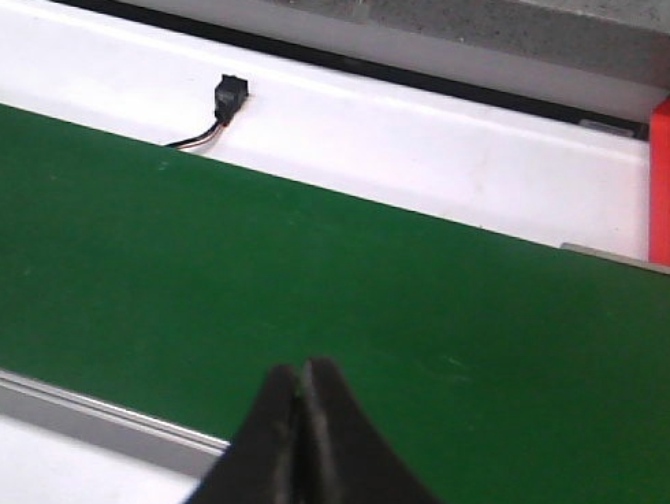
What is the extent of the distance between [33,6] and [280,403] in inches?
22.05

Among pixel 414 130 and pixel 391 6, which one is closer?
pixel 391 6

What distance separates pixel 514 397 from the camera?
30.3 centimetres

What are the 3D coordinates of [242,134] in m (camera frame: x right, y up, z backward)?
(-0.066, 0.084, -0.476)

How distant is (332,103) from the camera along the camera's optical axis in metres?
0.498

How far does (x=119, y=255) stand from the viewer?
0.332m

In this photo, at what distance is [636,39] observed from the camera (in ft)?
1.391

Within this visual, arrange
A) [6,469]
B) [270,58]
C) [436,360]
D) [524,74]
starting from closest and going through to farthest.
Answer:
[436,360], [6,469], [524,74], [270,58]

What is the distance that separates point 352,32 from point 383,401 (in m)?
0.302

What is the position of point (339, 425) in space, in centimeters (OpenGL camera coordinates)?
(0.1, -2.3, -9.0)

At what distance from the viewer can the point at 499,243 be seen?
0.349 meters

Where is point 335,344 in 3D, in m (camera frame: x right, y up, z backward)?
(0.000, -0.043, -0.313)

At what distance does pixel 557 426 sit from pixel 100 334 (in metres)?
0.207

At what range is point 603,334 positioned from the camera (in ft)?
1.061

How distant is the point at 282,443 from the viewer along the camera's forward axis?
86mm

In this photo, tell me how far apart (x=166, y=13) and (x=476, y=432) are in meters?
0.416

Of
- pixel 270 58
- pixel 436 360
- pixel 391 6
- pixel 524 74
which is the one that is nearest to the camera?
pixel 436 360

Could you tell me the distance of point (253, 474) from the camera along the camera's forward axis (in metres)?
0.079

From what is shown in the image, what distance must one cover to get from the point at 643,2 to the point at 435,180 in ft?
0.553

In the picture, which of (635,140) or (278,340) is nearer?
(278,340)

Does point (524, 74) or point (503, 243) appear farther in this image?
point (524, 74)

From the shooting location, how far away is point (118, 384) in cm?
29.4

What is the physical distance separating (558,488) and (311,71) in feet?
1.148
